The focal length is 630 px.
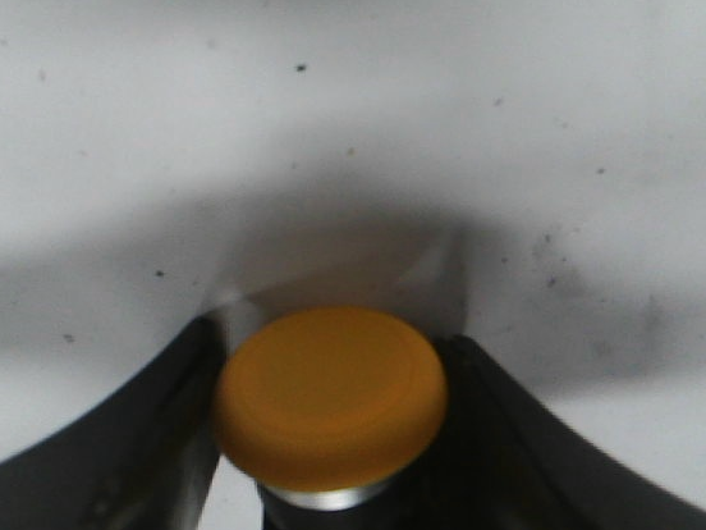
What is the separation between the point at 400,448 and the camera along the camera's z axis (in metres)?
0.094

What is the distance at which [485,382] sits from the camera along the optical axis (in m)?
0.098

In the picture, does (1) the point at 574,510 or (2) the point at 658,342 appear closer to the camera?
(1) the point at 574,510

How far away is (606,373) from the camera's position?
131 millimetres

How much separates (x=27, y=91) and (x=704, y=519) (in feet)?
0.353

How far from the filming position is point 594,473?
7.8 cm

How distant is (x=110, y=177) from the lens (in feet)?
0.342

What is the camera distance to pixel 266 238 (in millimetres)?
112

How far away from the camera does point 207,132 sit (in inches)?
4.02

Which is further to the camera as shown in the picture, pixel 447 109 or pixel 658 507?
pixel 447 109

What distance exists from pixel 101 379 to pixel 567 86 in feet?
0.330

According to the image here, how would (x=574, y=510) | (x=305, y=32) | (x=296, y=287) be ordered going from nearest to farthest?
(x=574, y=510)
(x=305, y=32)
(x=296, y=287)

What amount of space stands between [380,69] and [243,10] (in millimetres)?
23

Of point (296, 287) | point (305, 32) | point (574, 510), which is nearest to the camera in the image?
point (574, 510)

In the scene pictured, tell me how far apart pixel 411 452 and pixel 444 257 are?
37 mm

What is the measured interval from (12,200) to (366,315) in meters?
0.064

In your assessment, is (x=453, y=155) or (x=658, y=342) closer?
(x=453, y=155)

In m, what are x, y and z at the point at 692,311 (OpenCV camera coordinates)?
(0.066, 0.009, 0.125)

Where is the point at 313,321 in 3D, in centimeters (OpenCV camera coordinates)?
(-0.7, 1.0, 11.1)

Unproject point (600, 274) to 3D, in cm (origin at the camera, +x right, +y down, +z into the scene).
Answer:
(4.6, 0.2, 12.0)

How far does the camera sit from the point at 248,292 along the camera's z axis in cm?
11.7

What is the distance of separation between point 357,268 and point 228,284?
0.024 metres

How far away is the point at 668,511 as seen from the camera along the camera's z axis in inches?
2.79
